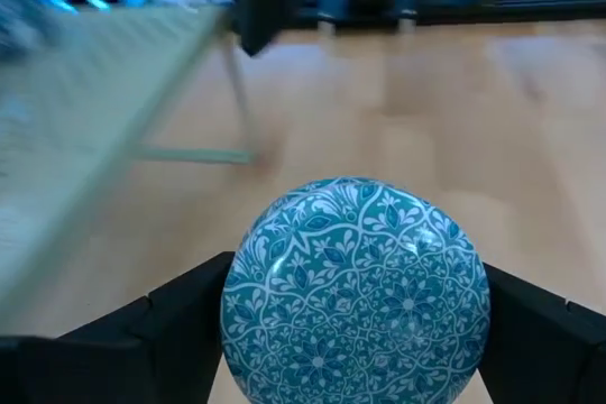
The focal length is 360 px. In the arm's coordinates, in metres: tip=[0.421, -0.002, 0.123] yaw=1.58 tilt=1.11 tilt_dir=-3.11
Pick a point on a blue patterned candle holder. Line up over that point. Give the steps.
Blue patterned candle holder: at (356, 288)
Spot straight below the gripper: (342, 268)
Gap right in the picture ≈ 0.001 m
Gap up in the picture ≈ -0.021 m
Picture right, in the arm's axes = (cos(yaw), sin(yaw)) = (cos(1.58), sin(1.58)) = (-0.009, 1.000)
Picture up, in the arm's axes = (-sin(yaw), cos(yaw)) = (-1.000, -0.009)
Move = gap right × picture right + gap up × picture up = 0.001 × (-0.009, 1.000) + (-0.021) × (-1.000, -0.009) = (0.021, 0.001) m
Target = tip + move = (0.421, -0.002) + (0.021, 0.001) = (0.442, -0.001) m
Distance to move = √(0.021² + 0.001²) = 0.021 m
Already lined up (within 0.02 m)? 0.021 ≥ 0.02, so no
